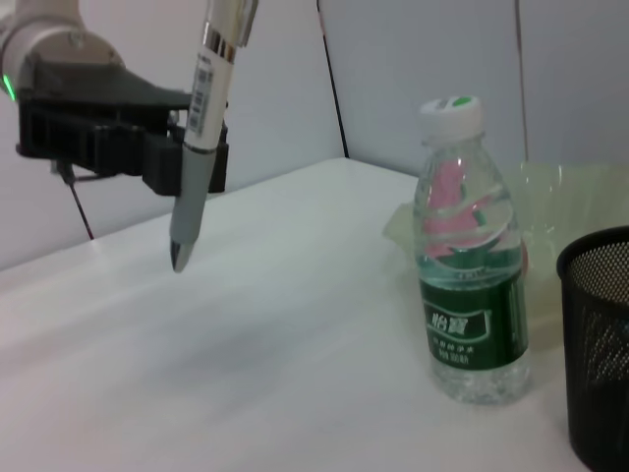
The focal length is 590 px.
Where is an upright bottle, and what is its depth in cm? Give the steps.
Location: (471, 266)
Opposite edges: (447, 100), (491, 402)
Size in pixels = sqrt((491 - 447)^2 + (402 - 100)^2) = 305 px
Real size ≈ 18.1 cm
Depth = focal length * real size / size in pixels = 590 * 18.1 / 305 = 35.0 cm
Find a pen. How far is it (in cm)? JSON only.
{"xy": [201, 118], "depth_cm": 30.4}
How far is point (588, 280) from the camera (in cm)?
31.1
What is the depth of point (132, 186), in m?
0.83
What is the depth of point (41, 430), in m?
0.43
